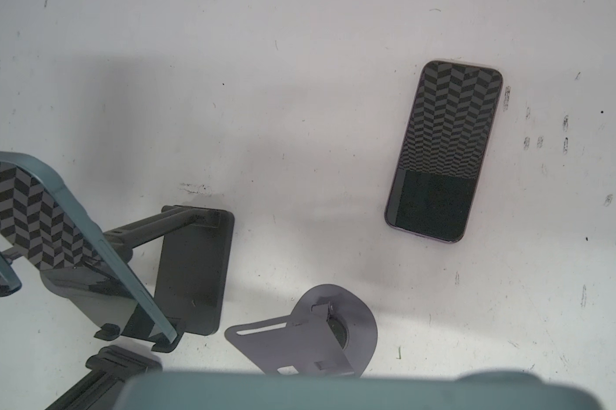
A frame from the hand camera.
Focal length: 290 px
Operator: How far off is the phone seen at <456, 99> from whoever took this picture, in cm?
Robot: 26.2
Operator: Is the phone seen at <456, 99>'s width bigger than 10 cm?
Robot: no
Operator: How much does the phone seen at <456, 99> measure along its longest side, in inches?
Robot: 6.0
